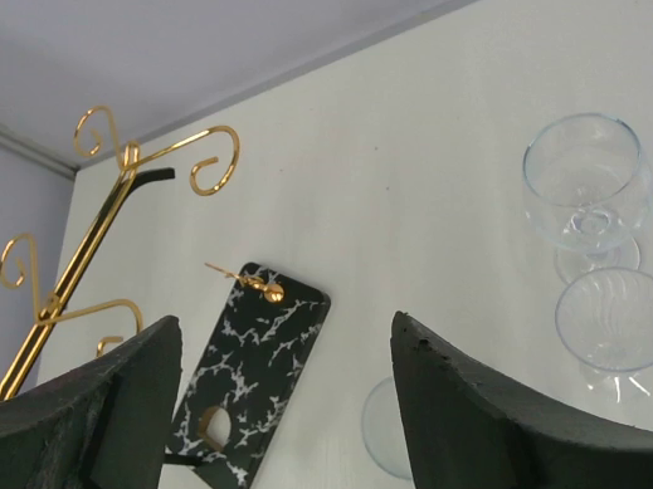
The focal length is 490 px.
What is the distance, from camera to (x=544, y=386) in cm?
44.4

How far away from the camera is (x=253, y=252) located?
0.670m

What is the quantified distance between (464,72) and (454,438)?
1.892 ft

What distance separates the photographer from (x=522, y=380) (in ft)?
1.492

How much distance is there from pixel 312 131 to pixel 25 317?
655 millimetres

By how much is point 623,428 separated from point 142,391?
0.296 feet

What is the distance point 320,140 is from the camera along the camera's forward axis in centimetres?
67.7

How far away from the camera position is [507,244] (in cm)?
50.4

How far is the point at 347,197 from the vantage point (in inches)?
24.44

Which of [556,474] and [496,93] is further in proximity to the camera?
[496,93]

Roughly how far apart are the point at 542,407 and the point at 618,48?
55.1cm

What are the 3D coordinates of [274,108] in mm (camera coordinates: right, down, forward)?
(-78, -204, 745)

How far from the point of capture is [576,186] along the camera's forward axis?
0.993ft

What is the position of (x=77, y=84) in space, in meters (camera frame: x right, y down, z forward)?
(-0.415, -0.266, 0.802)

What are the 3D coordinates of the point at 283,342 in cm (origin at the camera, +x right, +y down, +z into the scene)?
(-5.1, 11.5, 57.4)

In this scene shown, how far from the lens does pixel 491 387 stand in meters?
0.092

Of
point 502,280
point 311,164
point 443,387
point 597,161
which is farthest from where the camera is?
point 311,164

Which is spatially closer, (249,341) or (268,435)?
(268,435)

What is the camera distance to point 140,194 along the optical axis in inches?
33.46

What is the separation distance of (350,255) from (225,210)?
23.2 centimetres

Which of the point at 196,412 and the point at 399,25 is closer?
the point at 196,412

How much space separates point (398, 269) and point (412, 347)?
0.433 meters

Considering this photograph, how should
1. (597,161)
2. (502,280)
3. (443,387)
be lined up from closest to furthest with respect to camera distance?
(443,387) → (597,161) → (502,280)
